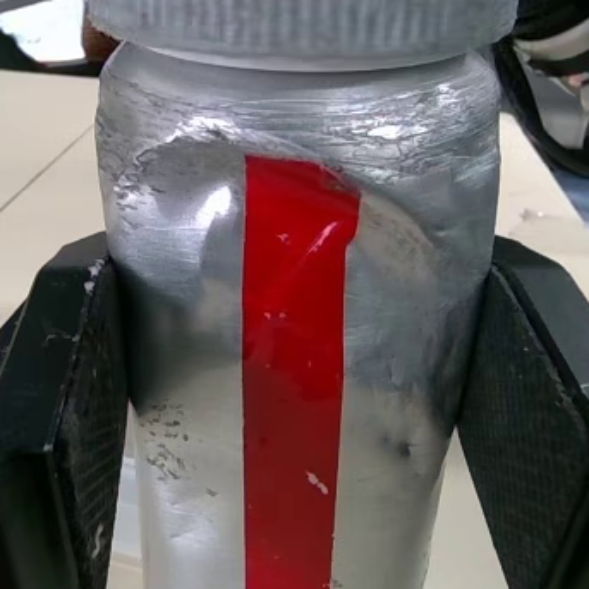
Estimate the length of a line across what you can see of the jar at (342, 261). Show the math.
True size ≈ 4.3 cm
Opposite edges: (115, 261), (488, 261)
Apparent size = 488 - 115 = 373 px
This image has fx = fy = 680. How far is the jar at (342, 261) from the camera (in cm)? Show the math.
Distance from the camera = focal length · true size / apparent size = 680 · 4.3 / 373 = 7.8 cm
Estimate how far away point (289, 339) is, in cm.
7.3
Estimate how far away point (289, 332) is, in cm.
7.2
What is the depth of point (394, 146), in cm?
6.6
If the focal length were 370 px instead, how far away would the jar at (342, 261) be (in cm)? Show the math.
Distance from the camera = focal length · true size / apparent size = 370 · 4.3 / 373 = 4.3 cm
